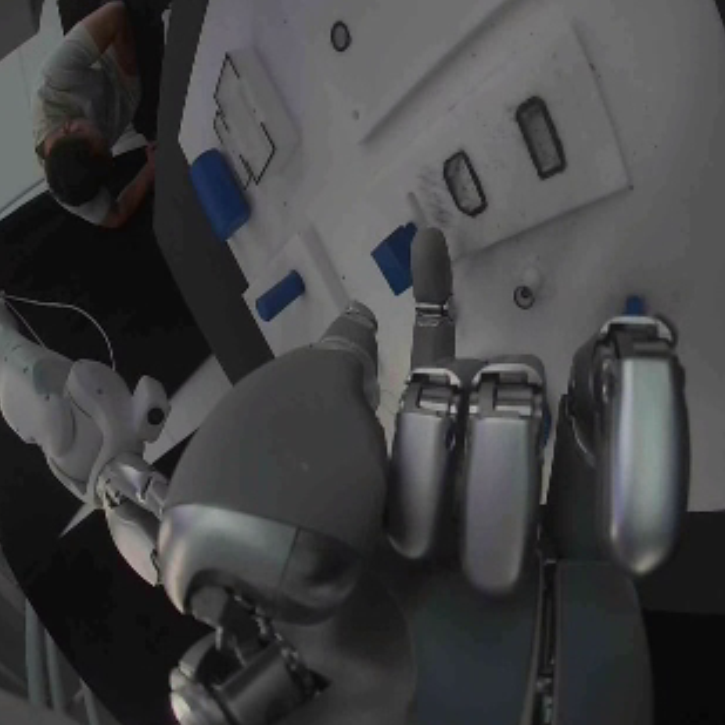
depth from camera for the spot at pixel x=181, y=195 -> 14.2in
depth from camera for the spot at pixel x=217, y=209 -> 9.3in
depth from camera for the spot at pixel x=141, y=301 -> 49.5in
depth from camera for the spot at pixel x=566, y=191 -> 3.7in
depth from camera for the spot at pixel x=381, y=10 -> 3.9in
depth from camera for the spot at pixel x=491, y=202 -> 4.6in
